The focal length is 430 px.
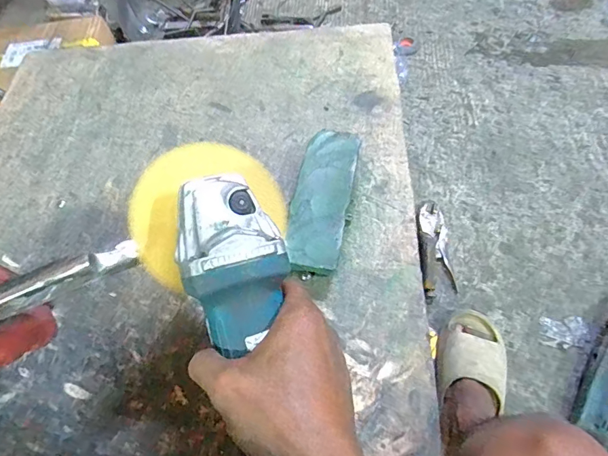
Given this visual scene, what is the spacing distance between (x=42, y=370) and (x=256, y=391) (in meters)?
0.33

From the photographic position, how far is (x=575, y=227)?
96.3cm

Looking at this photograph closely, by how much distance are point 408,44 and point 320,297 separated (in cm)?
110.5

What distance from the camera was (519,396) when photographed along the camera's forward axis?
803 mm

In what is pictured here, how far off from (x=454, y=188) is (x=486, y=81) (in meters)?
0.40

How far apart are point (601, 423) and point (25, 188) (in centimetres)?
95.3

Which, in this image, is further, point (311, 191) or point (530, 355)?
point (530, 355)

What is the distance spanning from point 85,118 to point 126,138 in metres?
0.09

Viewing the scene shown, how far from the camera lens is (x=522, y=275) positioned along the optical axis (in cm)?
90.9

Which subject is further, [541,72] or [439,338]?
[541,72]

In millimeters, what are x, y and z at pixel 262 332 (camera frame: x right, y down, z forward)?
(-27, 68, 279)

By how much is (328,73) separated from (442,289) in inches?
20.21

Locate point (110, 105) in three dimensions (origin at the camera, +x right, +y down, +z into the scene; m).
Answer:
(-0.286, -0.182, 0.638)

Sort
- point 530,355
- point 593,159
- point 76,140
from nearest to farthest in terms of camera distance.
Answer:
point 76,140
point 530,355
point 593,159

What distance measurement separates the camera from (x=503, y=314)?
0.87m

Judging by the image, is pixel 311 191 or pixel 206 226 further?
pixel 311 191

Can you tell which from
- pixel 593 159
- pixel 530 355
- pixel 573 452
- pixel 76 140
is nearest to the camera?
pixel 573 452

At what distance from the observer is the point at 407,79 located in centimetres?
123.2

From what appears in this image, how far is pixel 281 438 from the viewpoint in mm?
231

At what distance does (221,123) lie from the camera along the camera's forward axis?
0.59 meters

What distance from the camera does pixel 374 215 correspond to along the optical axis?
499 millimetres

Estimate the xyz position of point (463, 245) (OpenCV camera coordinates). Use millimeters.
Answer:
(352, 40, 948)

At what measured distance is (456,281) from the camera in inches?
35.61
